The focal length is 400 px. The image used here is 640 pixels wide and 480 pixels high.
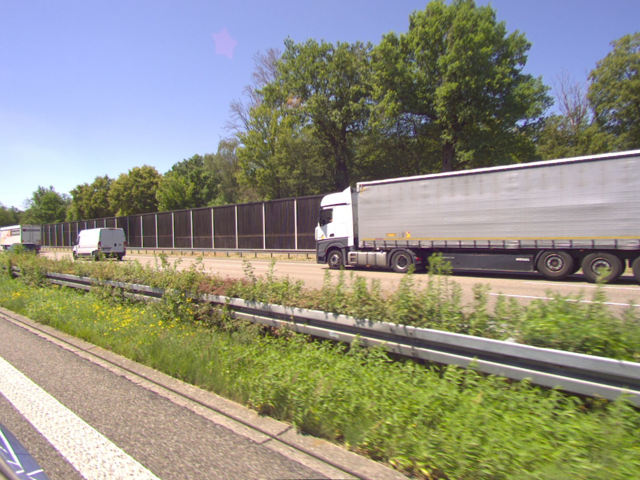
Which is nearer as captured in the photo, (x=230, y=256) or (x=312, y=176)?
(x=230, y=256)

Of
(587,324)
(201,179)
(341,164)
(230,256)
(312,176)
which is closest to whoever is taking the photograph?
(587,324)

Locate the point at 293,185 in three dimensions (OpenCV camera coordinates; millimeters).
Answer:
(-2746, -5365, 40466)

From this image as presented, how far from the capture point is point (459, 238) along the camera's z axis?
1551cm

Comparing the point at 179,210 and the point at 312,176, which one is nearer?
the point at 312,176

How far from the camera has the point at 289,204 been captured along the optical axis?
1324 inches

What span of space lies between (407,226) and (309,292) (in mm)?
7298

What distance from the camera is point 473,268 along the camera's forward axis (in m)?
17.3

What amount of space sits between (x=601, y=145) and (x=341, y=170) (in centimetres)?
2553

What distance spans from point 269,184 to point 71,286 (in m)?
26.1

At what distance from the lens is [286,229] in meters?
33.8

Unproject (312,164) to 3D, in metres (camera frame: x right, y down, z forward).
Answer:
(-0.70, -6.66, 36.19)

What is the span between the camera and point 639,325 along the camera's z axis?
300cm

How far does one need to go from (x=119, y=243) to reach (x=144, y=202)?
26393 millimetres

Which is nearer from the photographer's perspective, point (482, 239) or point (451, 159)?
point (482, 239)

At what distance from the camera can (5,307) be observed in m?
9.27

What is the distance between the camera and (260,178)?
115ft

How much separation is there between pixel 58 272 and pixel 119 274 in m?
3.32

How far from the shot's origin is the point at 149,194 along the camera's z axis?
174ft

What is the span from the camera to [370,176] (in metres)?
43.3

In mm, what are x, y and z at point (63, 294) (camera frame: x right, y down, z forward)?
(-6425, 1329, 9994)

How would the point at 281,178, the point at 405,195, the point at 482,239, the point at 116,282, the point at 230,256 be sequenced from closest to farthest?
the point at 116,282 → the point at 482,239 → the point at 405,195 → the point at 281,178 → the point at 230,256

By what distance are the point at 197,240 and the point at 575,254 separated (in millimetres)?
36772
